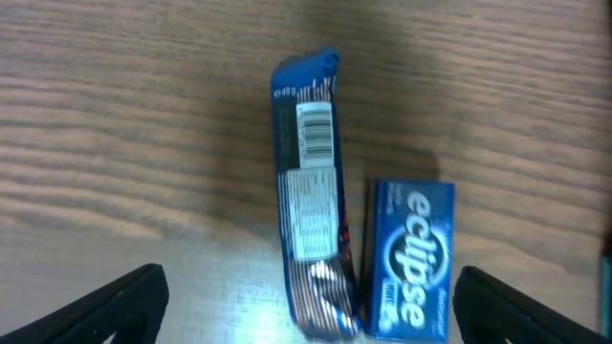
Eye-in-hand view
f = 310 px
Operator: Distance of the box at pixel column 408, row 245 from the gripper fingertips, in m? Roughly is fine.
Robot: 0.07 meters
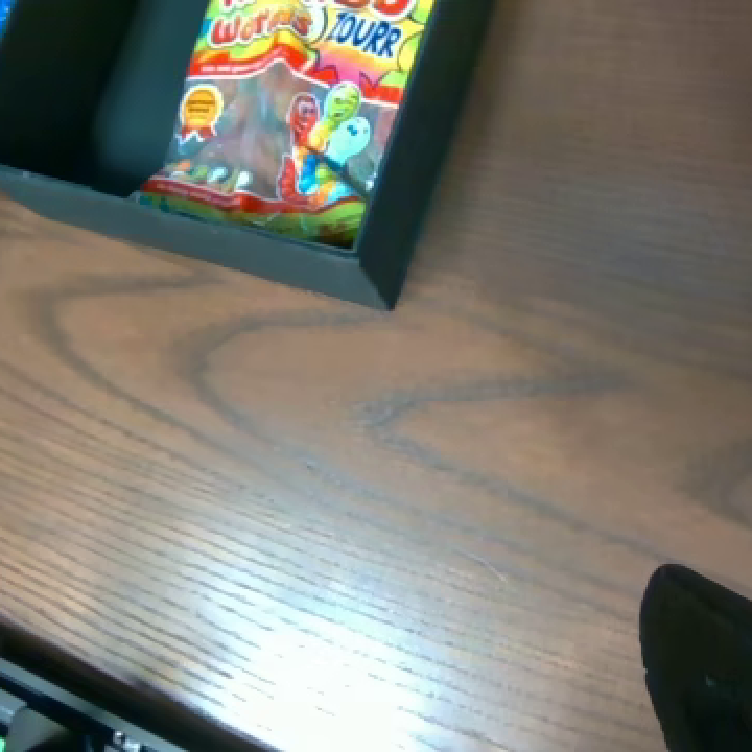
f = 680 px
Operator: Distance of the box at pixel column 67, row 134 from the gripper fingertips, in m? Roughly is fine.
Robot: 0.34 meters
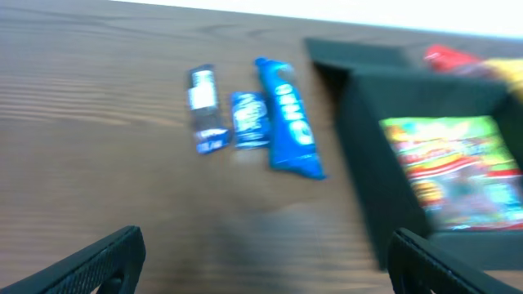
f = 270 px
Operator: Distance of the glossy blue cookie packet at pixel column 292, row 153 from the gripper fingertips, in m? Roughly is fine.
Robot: 0.16 meters
